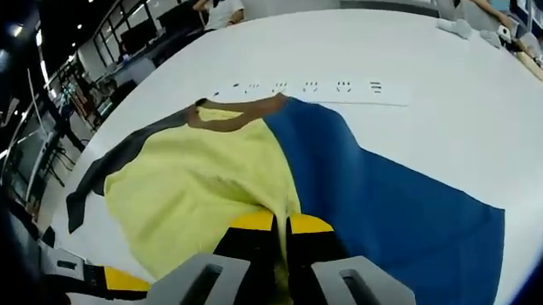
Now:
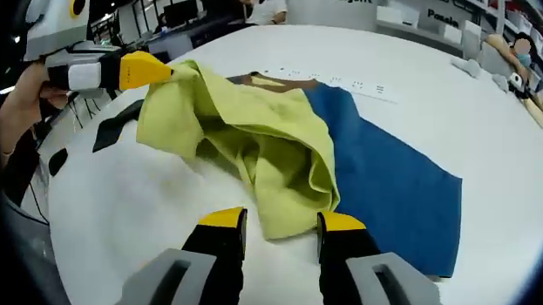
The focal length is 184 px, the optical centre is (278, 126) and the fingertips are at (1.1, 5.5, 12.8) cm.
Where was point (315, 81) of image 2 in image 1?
[282, 96]
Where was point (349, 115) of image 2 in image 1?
[342, 150]
